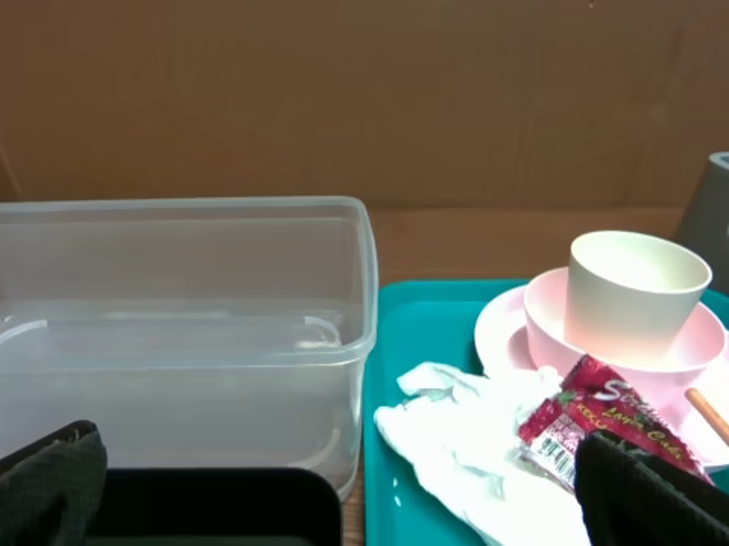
Tell me which way, left or right, the TCP should go for the pink bowl at pixel (x=697, y=348). Reply in plain English. It's right for the pink bowl at pixel (x=697, y=348).
Could you estimate how far the teal serving tray at pixel (x=427, y=310) is from the fingertips of the gripper? Reply in plain English. It's 13.0 inches.
3.1 inches forward along the gripper axis — would that still leave it short of the pink bowl at pixel (x=697, y=348)? (yes/no) Yes
how far left-right is the white cup at pixel (x=606, y=319) relative to the hand
Reply in plain English. That's 6.1 inches right.
From the tips of the fingers, how far forward along the approach axis is the pink plate at pixel (x=501, y=323)? Reply in plain English. Approx. 10.0 inches.
how far left-right is the pink plate at pixel (x=501, y=323) relative to the hand
Reply in plain English. Something like 4.8 inches right.
If the hand keeps moving straight where it points, how far until the fingertips are level with the white cup at pixel (x=606, y=319)? Reply in plain English. Approx. 7.0 inches.
